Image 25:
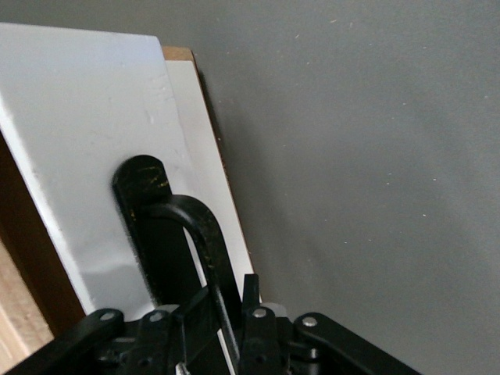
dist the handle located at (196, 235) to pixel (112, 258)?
approx. 43 mm
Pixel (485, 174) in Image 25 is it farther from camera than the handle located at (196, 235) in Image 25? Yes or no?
yes
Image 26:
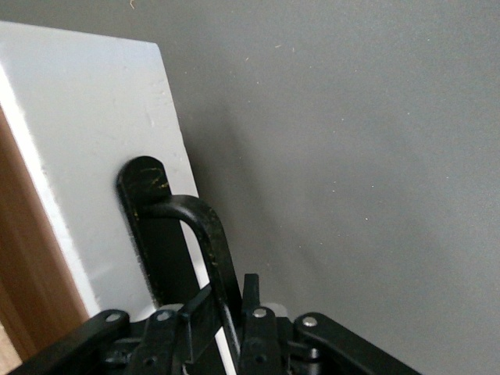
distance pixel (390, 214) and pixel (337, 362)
approx. 206 mm
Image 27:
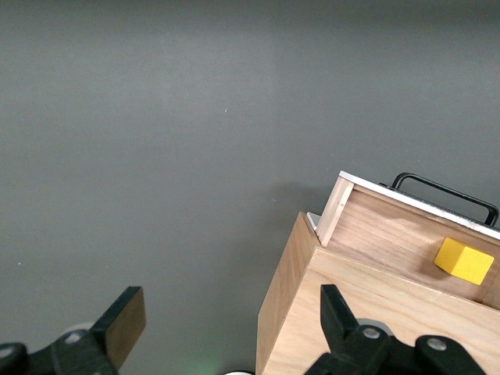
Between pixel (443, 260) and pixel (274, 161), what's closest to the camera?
pixel (443, 260)
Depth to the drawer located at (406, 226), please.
approx. 496 mm
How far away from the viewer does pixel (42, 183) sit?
approx. 639 mm
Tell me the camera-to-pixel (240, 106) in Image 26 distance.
approx. 285 mm
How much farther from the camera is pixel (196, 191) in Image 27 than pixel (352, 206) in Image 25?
354 mm
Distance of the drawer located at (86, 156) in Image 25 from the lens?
approx. 133 mm
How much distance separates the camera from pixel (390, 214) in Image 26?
approx. 273 mm
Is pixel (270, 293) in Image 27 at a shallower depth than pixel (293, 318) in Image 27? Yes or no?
no
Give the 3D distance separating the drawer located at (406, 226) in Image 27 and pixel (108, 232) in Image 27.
approx. 590 mm
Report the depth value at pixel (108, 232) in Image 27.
approx. 655 mm
